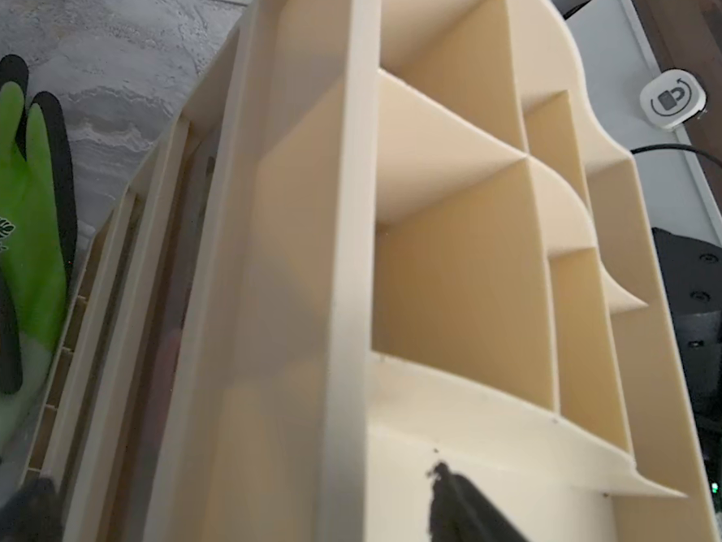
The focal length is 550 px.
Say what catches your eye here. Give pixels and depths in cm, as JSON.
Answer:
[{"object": "green work glove", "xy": [36, 257], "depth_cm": 29.4}]

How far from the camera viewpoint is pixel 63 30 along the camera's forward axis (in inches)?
13.77

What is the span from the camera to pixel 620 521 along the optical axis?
19.8 centimetres

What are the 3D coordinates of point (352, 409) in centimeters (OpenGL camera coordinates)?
(-0.2, -1.9, -8.7)

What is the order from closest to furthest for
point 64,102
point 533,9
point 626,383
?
point 533,9
point 626,383
point 64,102

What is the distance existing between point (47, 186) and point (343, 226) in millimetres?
287

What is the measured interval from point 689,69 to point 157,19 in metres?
0.535

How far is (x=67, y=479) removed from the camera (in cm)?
17.9

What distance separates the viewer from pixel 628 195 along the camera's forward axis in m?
0.227

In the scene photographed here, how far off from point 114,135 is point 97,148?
0.054 ft

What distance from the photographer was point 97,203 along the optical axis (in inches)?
13.28

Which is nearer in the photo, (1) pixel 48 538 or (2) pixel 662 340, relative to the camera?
(1) pixel 48 538

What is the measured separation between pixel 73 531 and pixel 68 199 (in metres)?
0.234

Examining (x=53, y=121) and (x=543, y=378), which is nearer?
(x=543, y=378)

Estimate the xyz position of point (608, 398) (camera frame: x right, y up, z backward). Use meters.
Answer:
(0.063, -0.030, -0.167)

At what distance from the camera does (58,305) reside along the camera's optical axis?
11.82 inches

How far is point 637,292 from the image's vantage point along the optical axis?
21.1 centimetres

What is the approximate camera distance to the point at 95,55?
0.361 m
